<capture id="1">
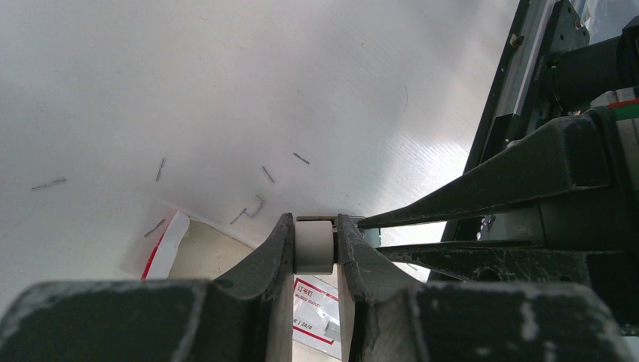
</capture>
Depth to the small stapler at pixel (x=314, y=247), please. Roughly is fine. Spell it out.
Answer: twelve centimetres
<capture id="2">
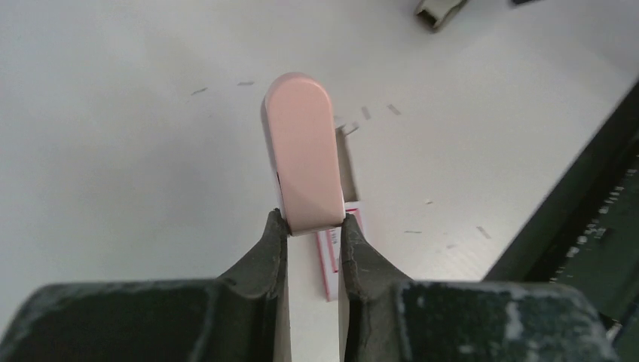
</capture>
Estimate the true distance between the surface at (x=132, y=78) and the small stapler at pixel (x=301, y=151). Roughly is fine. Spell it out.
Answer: twenty-three centimetres
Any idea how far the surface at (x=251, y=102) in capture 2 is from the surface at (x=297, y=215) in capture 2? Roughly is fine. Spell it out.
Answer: seventeen centimetres
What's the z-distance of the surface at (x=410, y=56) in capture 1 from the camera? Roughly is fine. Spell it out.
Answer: twenty-six centimetres
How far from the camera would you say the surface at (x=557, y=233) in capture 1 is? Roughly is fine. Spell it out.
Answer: eleven centimetres
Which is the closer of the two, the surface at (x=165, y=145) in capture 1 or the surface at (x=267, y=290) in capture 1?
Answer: the surface at (x=267, y=290) in capture 1
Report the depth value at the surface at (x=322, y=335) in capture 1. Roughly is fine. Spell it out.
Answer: twenty centimetres
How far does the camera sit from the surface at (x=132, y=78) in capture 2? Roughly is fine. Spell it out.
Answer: twenty-seven centimetres
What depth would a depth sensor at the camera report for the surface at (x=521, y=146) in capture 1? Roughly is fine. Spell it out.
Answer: eleven centimetres
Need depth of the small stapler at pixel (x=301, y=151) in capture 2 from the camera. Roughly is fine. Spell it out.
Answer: twelve centimetres
